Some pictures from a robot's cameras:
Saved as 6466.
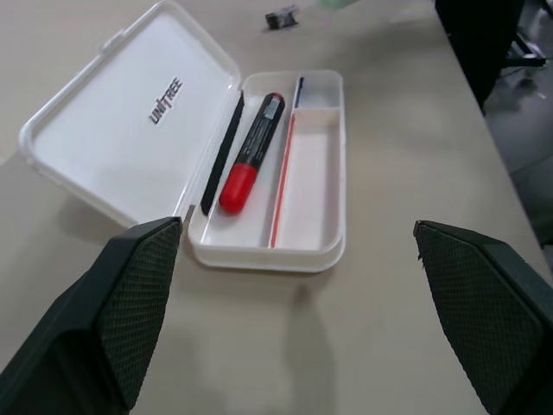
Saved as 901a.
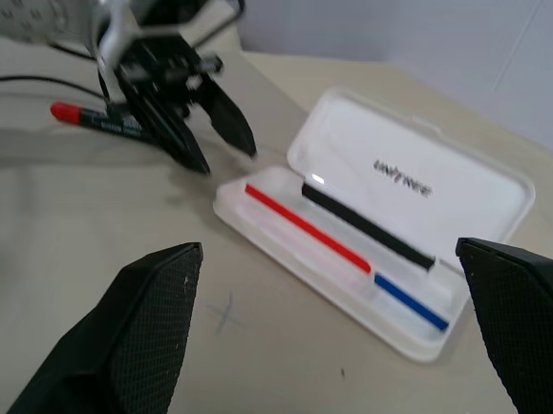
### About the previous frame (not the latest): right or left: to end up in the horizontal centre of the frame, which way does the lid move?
Right

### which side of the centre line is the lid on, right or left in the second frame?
Right

